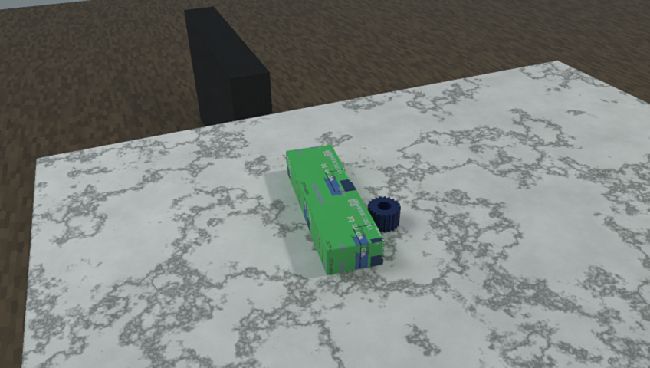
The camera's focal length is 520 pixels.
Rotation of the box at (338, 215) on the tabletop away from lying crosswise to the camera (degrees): 75 deg
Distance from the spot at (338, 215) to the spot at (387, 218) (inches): 2.1 in
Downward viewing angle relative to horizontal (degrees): 35 deg
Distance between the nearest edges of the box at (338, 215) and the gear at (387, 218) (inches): 0.2 in
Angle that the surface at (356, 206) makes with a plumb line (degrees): 90 deg
